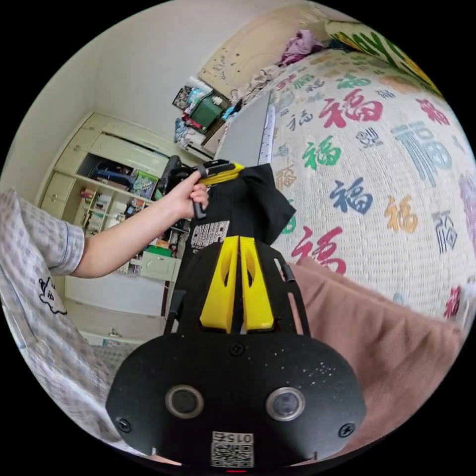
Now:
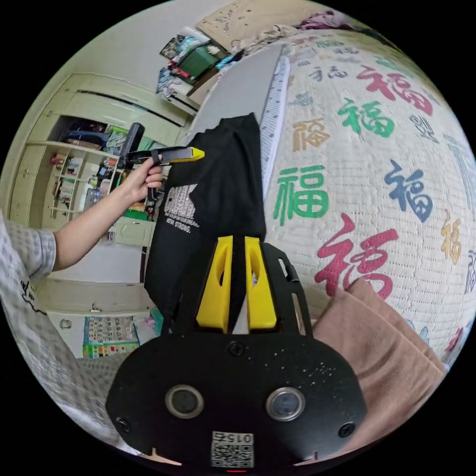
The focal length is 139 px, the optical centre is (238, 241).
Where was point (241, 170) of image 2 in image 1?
[244, 210]
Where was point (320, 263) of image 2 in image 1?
[293, 260]
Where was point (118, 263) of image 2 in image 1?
[141, 294]
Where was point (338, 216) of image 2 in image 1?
[302, 229]
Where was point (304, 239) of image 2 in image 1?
[283, 247]
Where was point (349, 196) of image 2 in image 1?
[307, 214]
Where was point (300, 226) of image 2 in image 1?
[281, 240]
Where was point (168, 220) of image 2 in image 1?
[194, 251]
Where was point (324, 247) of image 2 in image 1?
[295, 249]
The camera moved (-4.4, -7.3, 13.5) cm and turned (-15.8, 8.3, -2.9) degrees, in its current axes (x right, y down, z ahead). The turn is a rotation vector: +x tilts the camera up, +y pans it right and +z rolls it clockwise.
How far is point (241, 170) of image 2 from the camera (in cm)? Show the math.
Same point in image 1: (244, 210)
Lens distortion: too large to triangulate
Depth by eye ≈ 30.4 cm
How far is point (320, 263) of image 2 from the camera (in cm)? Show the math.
Same point in image 1: (293, 260)
Lens distortion: too large to triangulate
Depth by eye ≈ 19.5 cm
